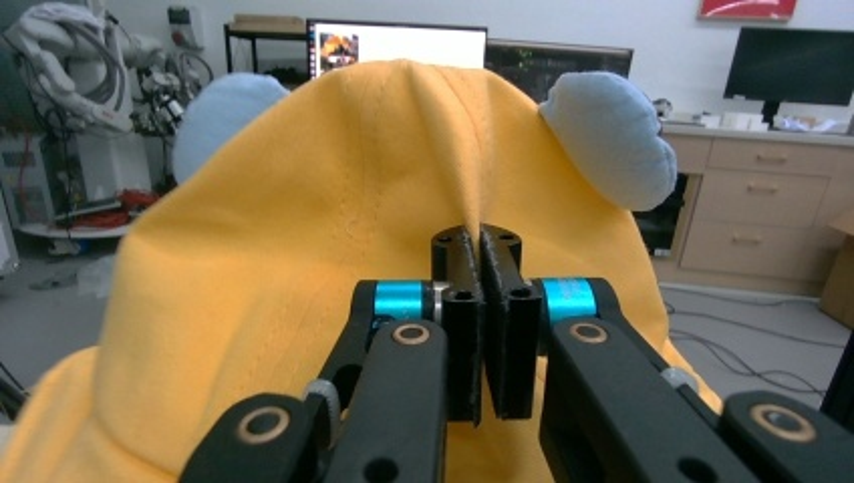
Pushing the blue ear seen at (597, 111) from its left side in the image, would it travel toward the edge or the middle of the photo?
the edge

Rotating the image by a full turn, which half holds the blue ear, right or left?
right

